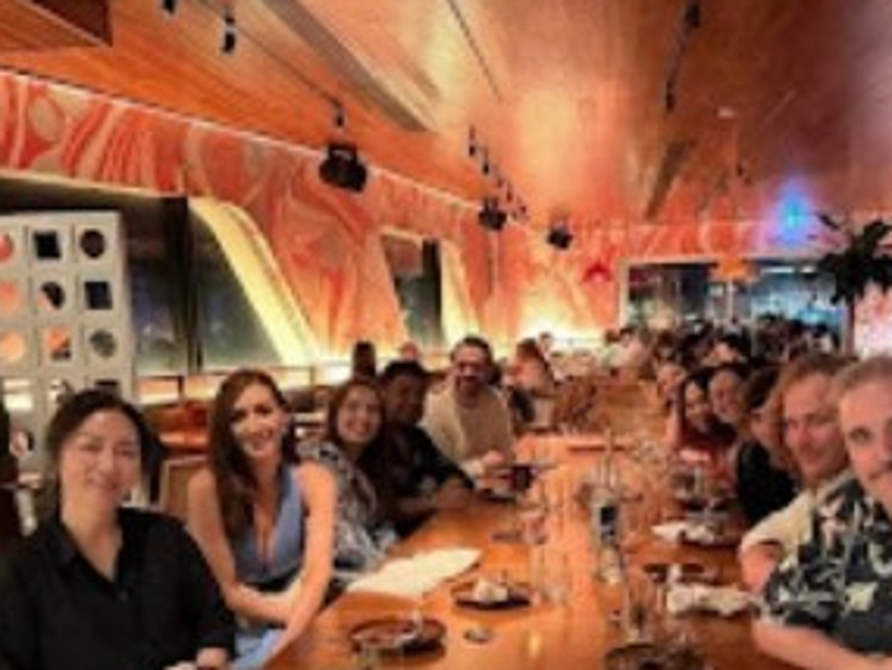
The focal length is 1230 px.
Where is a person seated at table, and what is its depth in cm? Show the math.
Location: (261, 518)
Endpoints: (245, 371), (276, 649)
Size in pixels = sqrt((276 - 245)^2 + (649 - 371)^2) = 280 px
Physical size: about 72.9 cm
Distance from the camera = focal length * physical size / size in pixels = 1230 * 72.9 / 280 = 320.2 cm
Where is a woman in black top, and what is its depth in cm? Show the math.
Location: (762, 455)
Endpoints: (758, 371), (762, 518)
Size in pixels = sqrt((762 - 758)^2 + (518 - 371)^2) = 147 px
Physical size: about 46.0 cm
Distance from the camera = focal length * physical size / size in pixels = 1230 * 46.0 / 147 = 384.9 cm
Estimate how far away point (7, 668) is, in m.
2.35
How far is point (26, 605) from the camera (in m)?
2.40
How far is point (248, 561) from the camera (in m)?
3.21
